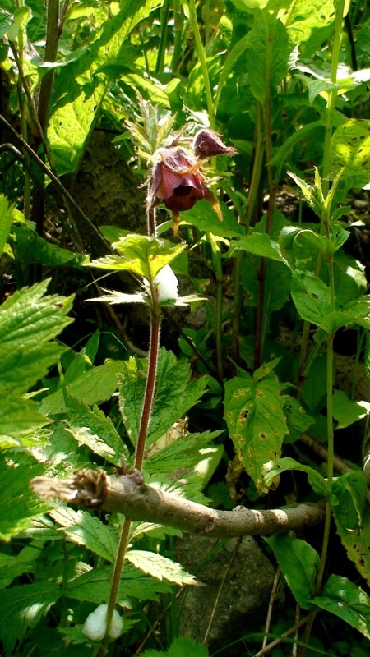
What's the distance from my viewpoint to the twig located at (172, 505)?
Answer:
24.7 cm
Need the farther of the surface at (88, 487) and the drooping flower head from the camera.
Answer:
The drooping flower head
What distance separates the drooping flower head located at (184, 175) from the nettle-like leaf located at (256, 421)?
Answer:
13.5 cm
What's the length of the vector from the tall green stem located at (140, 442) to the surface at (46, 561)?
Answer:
8.0 cm
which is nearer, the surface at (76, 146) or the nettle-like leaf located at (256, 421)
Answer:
The nettle-like leaf located at (256, 421)
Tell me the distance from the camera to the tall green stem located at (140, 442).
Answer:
25.6 cm
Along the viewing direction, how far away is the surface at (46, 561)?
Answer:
31.2 cm
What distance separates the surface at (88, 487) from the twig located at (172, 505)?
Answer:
4.0 cm
